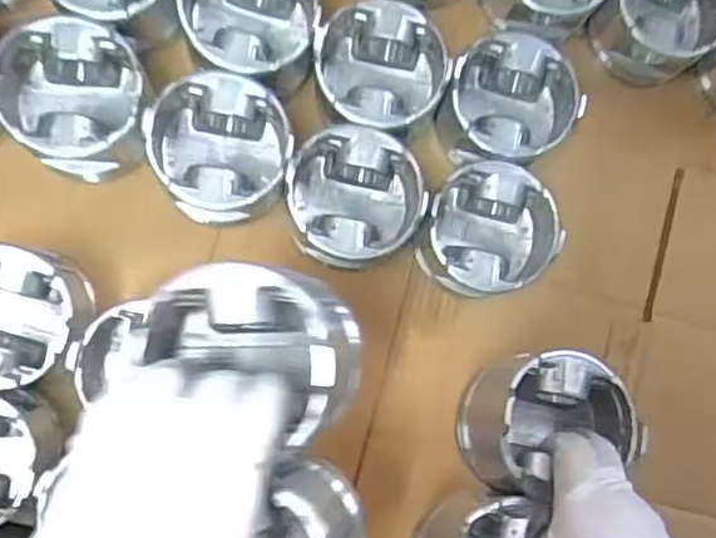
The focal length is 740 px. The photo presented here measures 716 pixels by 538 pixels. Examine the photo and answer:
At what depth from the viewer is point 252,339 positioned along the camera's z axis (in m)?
0.411

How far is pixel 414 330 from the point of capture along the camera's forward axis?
63.4 cm

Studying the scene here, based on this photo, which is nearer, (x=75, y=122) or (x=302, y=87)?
(x=75, y=122)

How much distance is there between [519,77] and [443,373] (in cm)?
25.6

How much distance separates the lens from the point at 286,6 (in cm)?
61.0

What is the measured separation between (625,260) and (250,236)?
339 mm

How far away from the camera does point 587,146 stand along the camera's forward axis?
2.310 ft

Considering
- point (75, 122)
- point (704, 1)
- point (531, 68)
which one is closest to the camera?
point (75, 122)

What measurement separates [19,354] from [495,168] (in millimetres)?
377

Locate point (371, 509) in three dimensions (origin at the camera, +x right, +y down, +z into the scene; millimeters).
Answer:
(12, 205, 622)

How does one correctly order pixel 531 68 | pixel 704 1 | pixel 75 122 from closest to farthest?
pixel 75 122 → pixel 531 68 → pixel 704 1

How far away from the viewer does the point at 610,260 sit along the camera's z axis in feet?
2.213

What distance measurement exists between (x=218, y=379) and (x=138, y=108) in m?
0.264

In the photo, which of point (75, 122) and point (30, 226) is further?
point (30, 226)

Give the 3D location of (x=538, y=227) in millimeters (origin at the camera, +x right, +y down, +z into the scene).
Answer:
(150, -34, 610)

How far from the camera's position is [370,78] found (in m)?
0.628

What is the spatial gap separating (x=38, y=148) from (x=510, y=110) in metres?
0.365

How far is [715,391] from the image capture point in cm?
87.6

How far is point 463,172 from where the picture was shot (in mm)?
575

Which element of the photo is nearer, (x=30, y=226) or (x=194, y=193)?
(x=194, y=193)

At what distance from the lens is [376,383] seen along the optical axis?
0.627 m

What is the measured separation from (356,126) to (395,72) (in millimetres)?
93

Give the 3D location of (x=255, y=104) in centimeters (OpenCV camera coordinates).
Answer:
(-7.6, -12.2, 56.5)
